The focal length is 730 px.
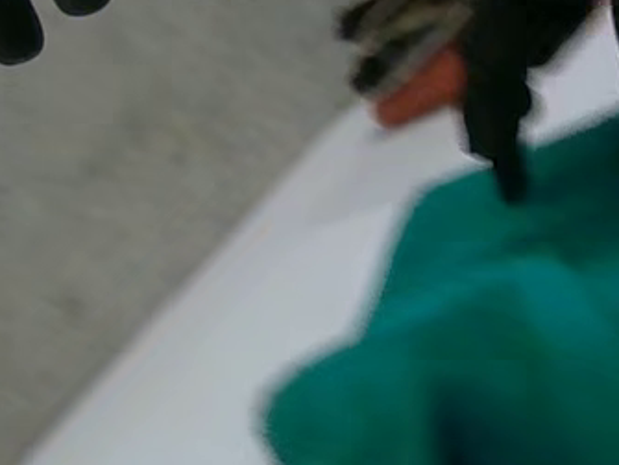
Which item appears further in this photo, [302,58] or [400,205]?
[302,58]

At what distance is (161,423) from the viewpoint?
470mm

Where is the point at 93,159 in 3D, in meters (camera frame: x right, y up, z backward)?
(-0.224, 0.076, -0.744)

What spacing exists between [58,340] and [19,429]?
86 mm

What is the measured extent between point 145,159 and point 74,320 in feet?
0.623

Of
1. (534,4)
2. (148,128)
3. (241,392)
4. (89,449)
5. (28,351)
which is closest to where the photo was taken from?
(534,4)

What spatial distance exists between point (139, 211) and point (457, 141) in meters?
0.375

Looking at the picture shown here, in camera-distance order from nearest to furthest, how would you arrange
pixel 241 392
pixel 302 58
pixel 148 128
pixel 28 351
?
pixel 241 392
pixel 28 351
pixel 148 128
pixel 302 58

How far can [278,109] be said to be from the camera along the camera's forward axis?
35.59 inches

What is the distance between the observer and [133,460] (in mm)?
451

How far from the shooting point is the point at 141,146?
77.9cm

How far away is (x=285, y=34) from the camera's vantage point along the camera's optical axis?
37.04 inches

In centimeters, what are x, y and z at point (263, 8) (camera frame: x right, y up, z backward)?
(-6.0, 28.9, -92.7)

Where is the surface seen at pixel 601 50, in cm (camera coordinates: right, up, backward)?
(19.0, 11.9, -47.4)

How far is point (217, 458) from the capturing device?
0.374 metres

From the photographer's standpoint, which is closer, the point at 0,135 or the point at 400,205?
the point at 400,205

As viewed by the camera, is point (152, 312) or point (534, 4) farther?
point (152, 312)

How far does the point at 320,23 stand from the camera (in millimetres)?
982

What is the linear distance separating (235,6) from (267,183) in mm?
231

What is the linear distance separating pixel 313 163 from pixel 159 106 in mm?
183

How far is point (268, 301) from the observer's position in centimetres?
52.2

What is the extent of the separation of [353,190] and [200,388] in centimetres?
21.8

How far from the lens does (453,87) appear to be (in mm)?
589
